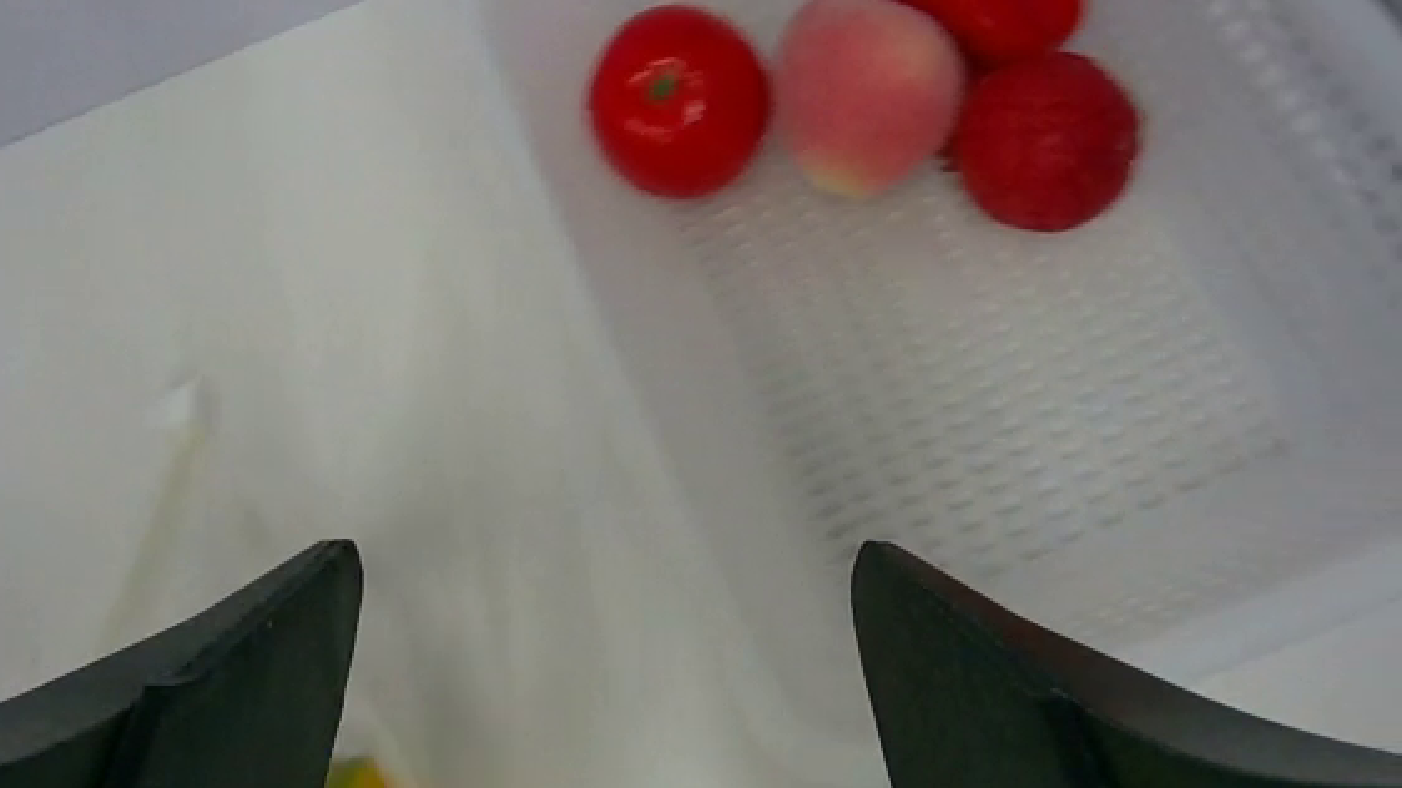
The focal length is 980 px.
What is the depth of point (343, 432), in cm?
47.1
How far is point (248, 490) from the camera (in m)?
0.477
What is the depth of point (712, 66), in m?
0.384
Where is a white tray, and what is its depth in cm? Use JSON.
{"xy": [1004, 430], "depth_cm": 39.3}
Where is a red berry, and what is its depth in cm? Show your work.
Pixel: (1046, 140)
Edge pixels: (1015, 226), (1077, 55)
Span in pixels = √((1077 − 1015)² + (226 − 55)²) = 182 px
Actual span ≈ 6.4 cm
Depth = focal length × actual span ÷ span in pixels = 980 × 6.4 ÷ 182 = 34.5 cm
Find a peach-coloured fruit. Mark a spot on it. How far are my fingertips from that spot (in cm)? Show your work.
Where the fingertips would meet: at (602, 567), depth ≈ 14.9 cm
Peach-coloured fruit: at (871, 88), depth ≈ 36.2 cm
Ahead = object depth − fingertip depth = 36.2 − 14.9 = 21.3 cm
Right of the fingertips ≈ 9.8 cm
Down from the fingertips ≈ -15.0 cm
Distance = √(ahead² + right² + down²) = √(21.3² + 9.8² + (-15.0)²) = 27.8 cm
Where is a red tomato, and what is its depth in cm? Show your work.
Pixel: (679, 100)
Edge pixels: (679, 8), (679, 198)
Span in pixels = 198 − 8 = 190 px
Actual span ≈ 7.4 cm
Depth = focal length × actual span ÷ span in pixels = 980 × 7.4 ÷ 190 = 38.2 cm
